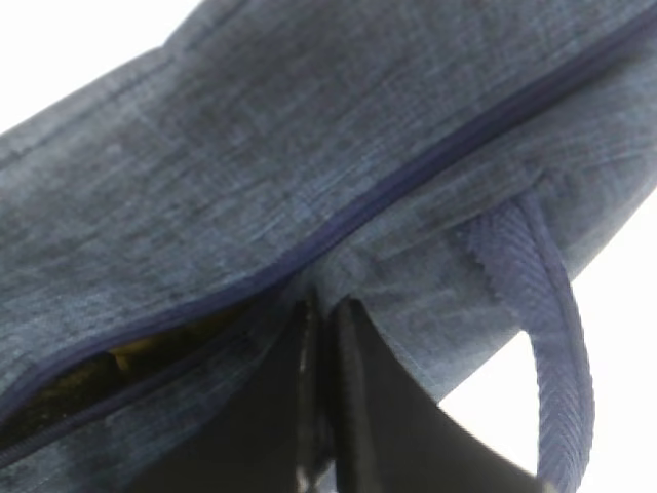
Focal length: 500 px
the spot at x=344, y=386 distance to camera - 89 millimeters.
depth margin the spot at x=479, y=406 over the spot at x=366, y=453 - 195 millimeters.
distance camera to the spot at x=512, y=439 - 256 millimeters.
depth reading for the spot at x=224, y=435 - 68 millimeters.
